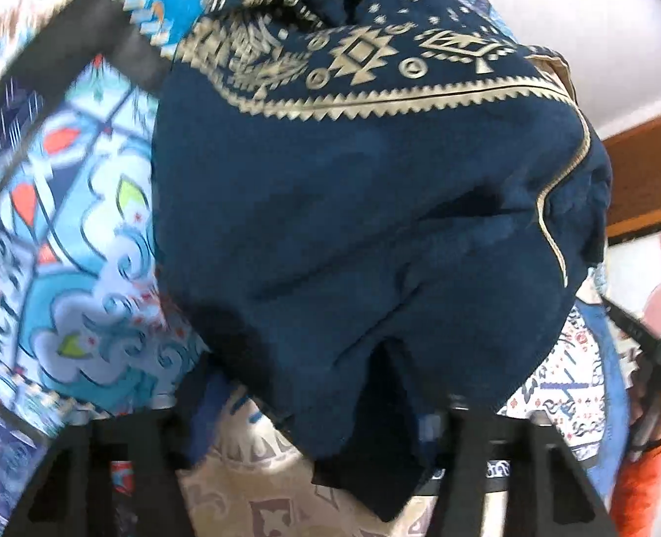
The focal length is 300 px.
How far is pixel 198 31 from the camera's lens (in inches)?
5.92

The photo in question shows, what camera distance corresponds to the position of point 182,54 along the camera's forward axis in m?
0.15

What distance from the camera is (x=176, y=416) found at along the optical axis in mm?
70

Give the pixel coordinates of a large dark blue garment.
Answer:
[358,226]

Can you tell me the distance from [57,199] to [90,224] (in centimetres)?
2.6

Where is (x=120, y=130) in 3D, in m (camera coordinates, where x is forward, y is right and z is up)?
(0.131, -0.121, 0.081)

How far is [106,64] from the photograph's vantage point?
118mm

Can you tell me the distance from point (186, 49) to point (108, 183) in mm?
109

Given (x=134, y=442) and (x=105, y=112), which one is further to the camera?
(x=105, y=112)

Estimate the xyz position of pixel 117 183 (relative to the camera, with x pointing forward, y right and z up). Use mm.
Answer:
(128, -114, 46)

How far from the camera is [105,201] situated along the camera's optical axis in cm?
12.3

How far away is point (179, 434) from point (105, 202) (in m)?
0.12

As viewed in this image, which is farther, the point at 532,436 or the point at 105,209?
the point at 105,209

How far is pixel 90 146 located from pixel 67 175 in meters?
0.02

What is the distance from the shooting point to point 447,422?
0.240ft

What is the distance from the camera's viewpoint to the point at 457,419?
7.2 cm

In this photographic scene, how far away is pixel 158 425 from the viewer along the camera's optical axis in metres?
0.06
